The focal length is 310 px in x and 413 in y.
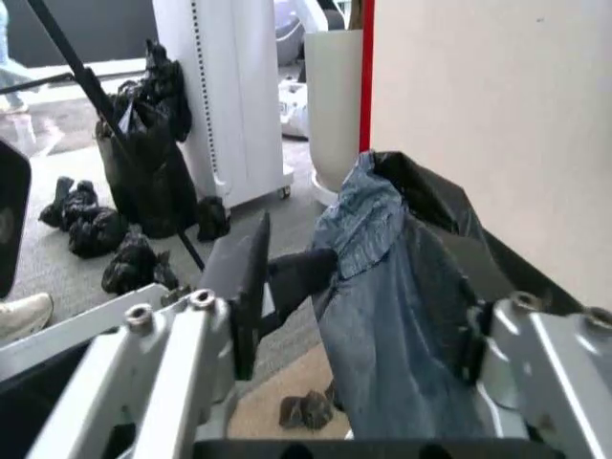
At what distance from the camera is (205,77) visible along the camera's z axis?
3.331ft

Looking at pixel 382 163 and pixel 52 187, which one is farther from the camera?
pixel 52 187

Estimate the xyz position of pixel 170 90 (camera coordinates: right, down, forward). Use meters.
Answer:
(-0.477, -0.381, 1.114)

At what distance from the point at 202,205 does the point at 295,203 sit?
392 mm

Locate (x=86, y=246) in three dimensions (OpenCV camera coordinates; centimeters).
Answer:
(-72.3, 3.6, 103.0)

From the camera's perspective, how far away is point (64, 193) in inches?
46.64

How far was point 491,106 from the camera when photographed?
0.45m

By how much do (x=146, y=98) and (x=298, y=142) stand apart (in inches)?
41.45

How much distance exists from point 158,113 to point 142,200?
0.23m

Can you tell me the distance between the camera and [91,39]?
435.9cm

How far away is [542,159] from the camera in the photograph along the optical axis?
1.348ft

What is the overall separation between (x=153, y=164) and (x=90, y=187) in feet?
1.50

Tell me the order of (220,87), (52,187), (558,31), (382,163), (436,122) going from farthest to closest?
1. (52,187)
2. (220,87)
3. (436,122)
4. (558,31)
5. (382,163)

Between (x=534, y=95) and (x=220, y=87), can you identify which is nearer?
(x=534, y=95)

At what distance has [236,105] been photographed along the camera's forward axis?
1.09 m

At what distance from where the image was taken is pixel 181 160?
1136mm

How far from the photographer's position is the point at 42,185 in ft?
5.38
